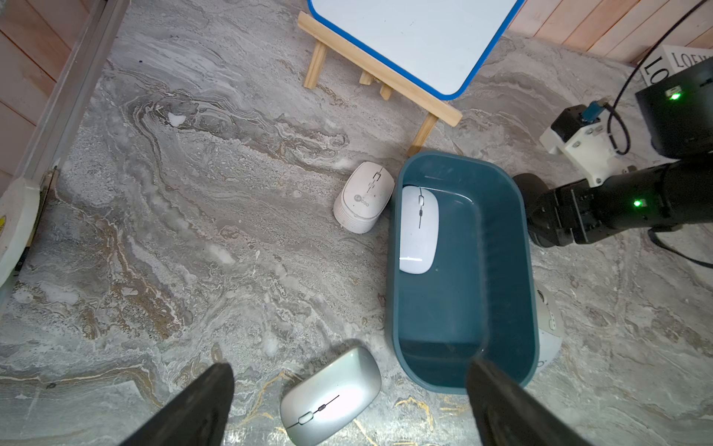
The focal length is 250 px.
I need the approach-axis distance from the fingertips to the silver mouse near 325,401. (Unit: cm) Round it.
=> About 9 cm.
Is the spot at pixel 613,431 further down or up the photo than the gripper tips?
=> In the photo, the spot at pixel 613,431 appears further down.
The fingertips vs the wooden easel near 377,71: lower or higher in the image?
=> The fingertips are lower in the image.
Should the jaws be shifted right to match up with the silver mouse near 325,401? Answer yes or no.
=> No
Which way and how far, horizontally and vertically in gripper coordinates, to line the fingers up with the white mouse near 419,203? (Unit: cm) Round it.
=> It's 9 cm right and 3 cm down in the gripper's frame.
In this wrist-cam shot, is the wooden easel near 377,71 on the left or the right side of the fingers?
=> Looks like right.
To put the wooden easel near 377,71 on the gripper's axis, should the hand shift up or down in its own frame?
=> Go up.
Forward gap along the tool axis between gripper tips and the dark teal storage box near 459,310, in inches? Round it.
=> Something like 7 in.
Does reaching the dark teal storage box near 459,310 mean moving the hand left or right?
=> Should be right.
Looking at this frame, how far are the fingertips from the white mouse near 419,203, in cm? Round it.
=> 25 cm.
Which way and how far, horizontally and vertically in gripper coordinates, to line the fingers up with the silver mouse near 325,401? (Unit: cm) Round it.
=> Go 3 cm left and 18 cm down.
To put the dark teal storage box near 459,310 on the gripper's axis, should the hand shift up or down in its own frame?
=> Shift down.
